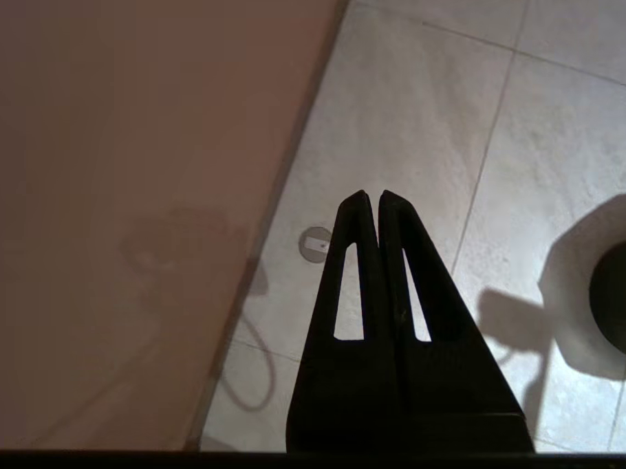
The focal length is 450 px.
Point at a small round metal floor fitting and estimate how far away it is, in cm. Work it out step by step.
Position in the image: (314, 243)
Opposite edges: (310, 261), (317, 226)
Size in the image = √((317 − 310)² + (261 − 226)²) = 36 px
Real size ≈ 5.8 cm
Depth = focal length × real size / size in the image = 450 × 5.8 / 36 = 72.5 cm
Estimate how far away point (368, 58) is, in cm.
77.6
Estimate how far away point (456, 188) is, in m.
0.74
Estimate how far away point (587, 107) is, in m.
0.77
